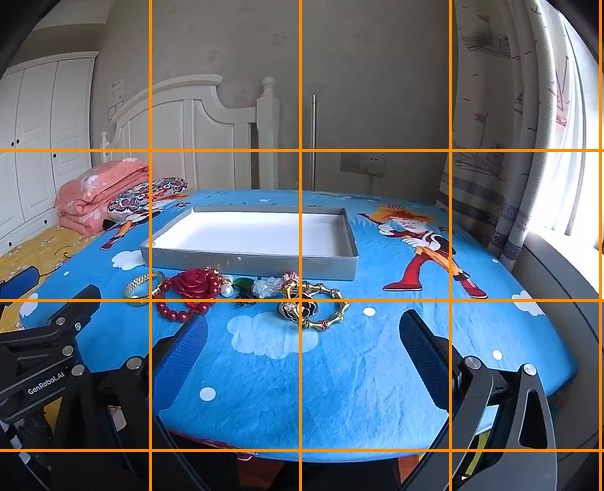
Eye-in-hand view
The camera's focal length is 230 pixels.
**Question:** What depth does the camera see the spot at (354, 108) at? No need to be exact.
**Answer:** roughly 0.76 meters

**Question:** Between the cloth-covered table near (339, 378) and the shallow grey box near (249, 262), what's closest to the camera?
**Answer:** the cloth-covered table

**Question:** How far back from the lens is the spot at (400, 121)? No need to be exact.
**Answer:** roughly 0.73 meters

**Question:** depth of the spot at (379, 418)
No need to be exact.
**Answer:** roughly 0.12 meters

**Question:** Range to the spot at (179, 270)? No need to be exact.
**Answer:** roughly 0.28 meters

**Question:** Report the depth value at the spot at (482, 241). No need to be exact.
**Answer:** roughly 0.48 meters

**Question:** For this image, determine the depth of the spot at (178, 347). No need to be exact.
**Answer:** roughly 0.08 meters

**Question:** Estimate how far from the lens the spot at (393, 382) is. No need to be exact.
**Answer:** roughly 0.15 meters

